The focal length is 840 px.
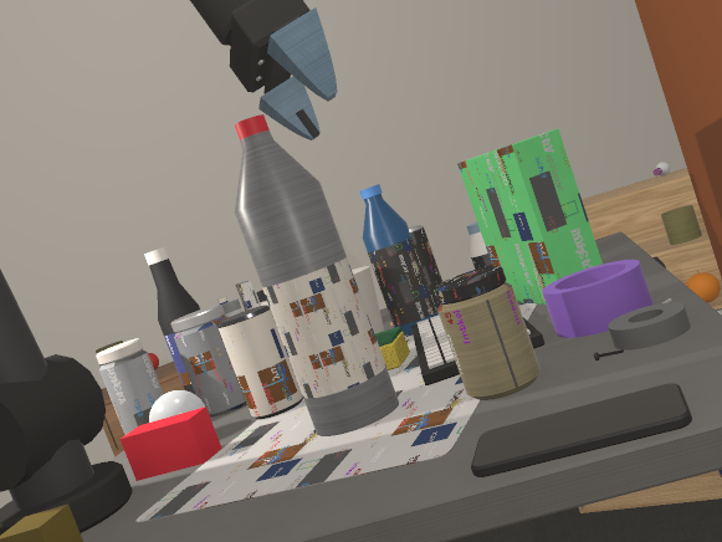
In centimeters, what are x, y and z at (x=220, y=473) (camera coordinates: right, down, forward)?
(-13.6, 19.6, 81.4)

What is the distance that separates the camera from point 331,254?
792 millimetres

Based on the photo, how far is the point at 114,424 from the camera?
230.4cm

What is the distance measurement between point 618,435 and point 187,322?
66.4cm

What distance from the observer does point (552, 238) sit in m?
0.994

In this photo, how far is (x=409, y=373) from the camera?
0.942 m

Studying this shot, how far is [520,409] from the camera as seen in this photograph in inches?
26.82

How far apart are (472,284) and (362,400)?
16.6 centimetres

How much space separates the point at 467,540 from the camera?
92.54 inches

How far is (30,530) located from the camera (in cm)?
67.9

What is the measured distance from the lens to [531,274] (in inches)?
41.56

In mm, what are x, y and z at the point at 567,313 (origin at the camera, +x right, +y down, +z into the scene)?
(209, 43, 840)

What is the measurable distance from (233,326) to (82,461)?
22.2 cm

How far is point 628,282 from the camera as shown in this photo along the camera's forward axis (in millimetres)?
822

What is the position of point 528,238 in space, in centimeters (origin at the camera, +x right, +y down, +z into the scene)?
(20.7, -4.1, 102.6)
